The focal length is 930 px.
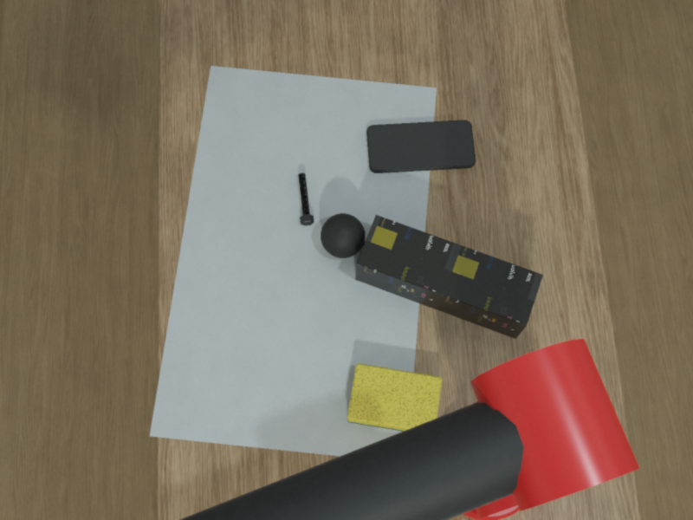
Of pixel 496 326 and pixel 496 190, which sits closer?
pixel 496 326

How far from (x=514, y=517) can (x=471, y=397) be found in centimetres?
15.0

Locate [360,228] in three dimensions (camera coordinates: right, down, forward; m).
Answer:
(0.018, -0.039, 1.155)

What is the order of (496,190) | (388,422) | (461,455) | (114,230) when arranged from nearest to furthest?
(461,455)
(388,422)
(496,190)
(114,230)

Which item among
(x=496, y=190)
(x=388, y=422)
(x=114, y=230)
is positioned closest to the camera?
(x=388, y=422)

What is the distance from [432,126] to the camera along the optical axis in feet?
4.07

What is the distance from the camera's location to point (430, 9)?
130.5 centimetres

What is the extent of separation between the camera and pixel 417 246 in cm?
112.3

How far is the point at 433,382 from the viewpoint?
1114 mm

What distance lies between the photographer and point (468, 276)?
3.650 ft

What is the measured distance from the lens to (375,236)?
112.7 cm

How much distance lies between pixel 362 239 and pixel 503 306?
0.633 ft

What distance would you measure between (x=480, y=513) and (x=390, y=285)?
304 mm

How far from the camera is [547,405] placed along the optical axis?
0.62 meters

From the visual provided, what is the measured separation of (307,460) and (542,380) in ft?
1.79

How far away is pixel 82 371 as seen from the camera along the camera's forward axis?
1816 millimetres

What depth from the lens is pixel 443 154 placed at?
1228mm

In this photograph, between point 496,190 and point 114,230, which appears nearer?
point 496,190

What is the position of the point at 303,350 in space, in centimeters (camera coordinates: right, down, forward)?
(-5.3, 11.3, 115.3)

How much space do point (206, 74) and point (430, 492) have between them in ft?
2.64

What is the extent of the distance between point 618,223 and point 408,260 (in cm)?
94.7

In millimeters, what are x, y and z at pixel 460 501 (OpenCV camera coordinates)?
(77, 164, 629)
